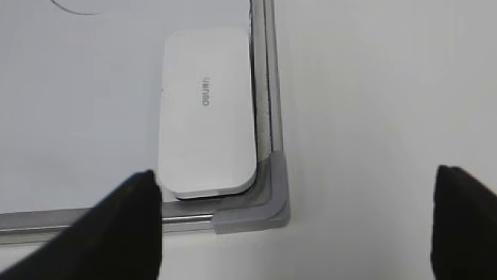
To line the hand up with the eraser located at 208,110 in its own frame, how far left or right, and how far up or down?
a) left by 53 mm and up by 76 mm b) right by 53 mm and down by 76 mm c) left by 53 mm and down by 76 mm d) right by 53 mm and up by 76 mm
c) left by 53 mm and down by 76 mm

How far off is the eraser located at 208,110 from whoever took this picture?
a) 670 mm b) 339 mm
b) 339 mm

